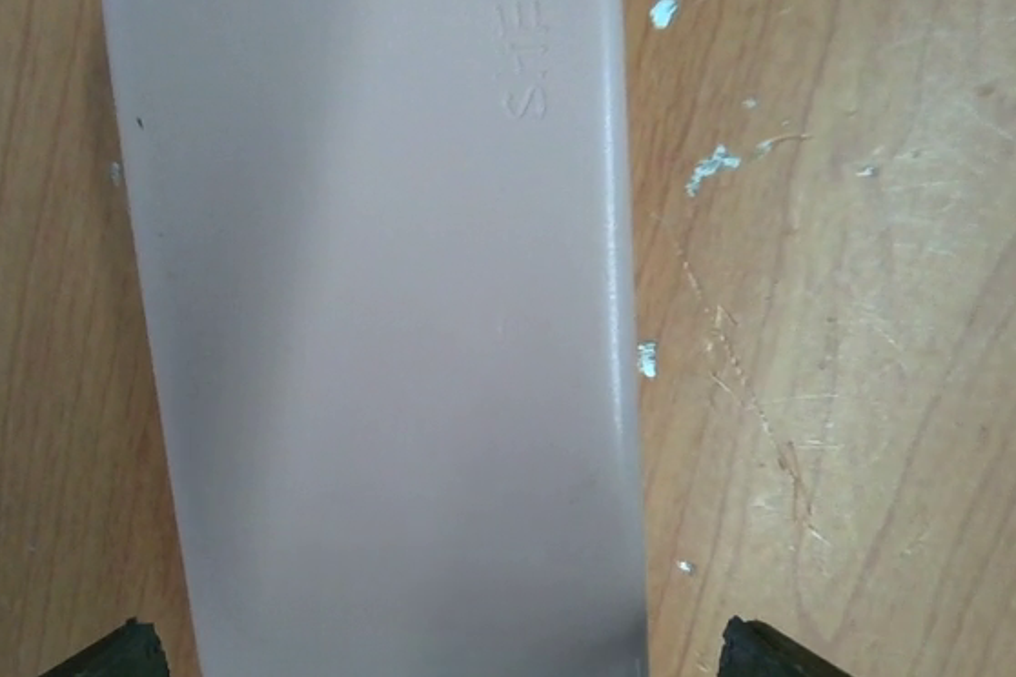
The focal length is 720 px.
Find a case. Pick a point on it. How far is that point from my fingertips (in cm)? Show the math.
Where the fingertips would meet: pixel (441, 667), depth ~ 9.5 cm
Case: pixel (392, 404), depth ~ 9.9 cm
Forward = object depth - fingertip depth = 9.9 - 9.5 = 0.4 cm
Right of the fingertips ~ -0.7 cm
Down from the fingertips ~ -3.5 cm
Distance = sqrt(forward**2 + right**2 + down**2) = sqrt(0.4**2 + (-0.7)**2 + (-3.5)**2) = 3.6 cm
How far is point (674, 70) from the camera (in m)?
0.116
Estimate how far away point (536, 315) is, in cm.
9.6
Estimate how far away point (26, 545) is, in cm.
14.2
